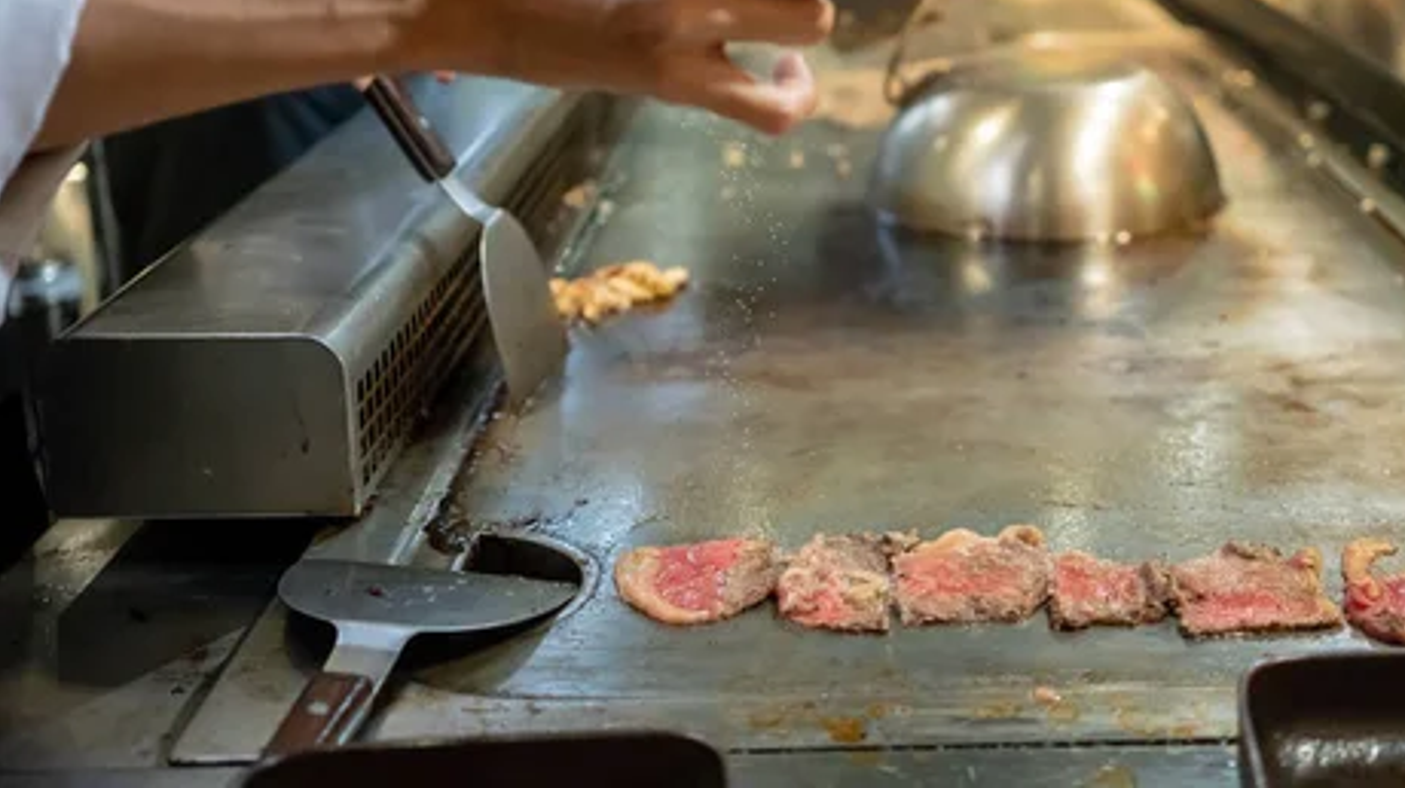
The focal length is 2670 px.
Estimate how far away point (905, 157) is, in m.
1.86
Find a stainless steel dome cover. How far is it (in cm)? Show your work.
Location: (1049, 151)
Opposite edges: (881, 148), (1217, 160)
Span in the image = √((1217 - 881)² + (160 - 148)²) = 336 px
Physical span ≈ 22.9 cm
Distance from the camera = focal length × physical span / span in the image = 2670 × 22.9 / 336 = 182.0 cm
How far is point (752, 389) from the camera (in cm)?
150.3
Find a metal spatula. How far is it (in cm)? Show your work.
Location: (496, 248)
Opposite edges: (389, 77), (554, 374)
Span in the image = √((554 - 389)² + (374 - 77)²) = 340 px
Physical span ≈ 18.8 cm
Distance from the camera = focal length × physical span / span in the image = 2670 × 18.8 / 340 = 147.6 cm
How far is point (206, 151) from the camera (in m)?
1.80
